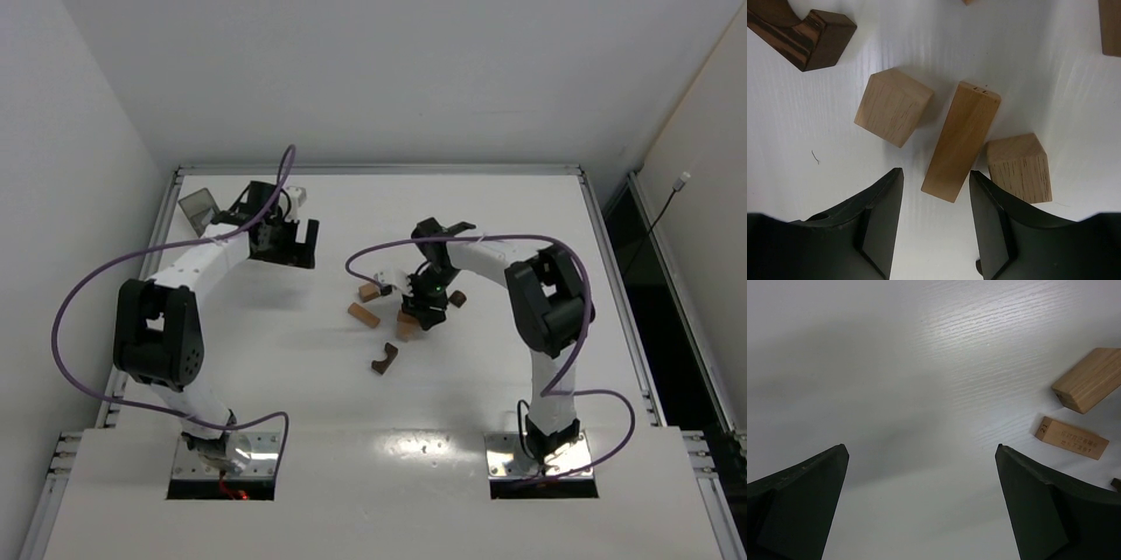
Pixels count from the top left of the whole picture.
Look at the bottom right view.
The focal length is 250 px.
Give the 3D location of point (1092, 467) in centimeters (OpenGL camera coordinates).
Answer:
(18.4, -5.5, -28.9)

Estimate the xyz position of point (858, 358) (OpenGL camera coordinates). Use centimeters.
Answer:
(-6.7, 5.4, -22.1)

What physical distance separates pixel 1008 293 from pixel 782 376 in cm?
21.2

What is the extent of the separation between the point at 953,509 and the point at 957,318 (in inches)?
7.86

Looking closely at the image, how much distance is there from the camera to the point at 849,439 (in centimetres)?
24.2

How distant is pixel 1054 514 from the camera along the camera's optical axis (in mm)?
82

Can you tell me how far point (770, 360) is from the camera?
0.694 feet

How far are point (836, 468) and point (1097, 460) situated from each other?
0.287 metres

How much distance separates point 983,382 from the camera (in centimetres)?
24.2

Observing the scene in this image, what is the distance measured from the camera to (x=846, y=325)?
0.211 m

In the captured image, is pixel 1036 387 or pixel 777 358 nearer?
pixel 777 358

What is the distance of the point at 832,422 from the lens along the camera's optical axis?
0.235 m

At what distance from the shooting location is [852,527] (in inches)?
10.72

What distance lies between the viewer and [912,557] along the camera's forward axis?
296 mm

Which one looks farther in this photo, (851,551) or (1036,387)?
(851,551)

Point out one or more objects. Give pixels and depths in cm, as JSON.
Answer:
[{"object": "tan block", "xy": [1092, 380], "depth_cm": 22.5}, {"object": "printed tan brick", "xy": [1071, 439], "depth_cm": 25.9}]

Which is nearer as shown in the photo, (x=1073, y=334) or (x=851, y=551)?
(x=1073, y=334)

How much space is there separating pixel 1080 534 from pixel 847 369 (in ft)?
0.683
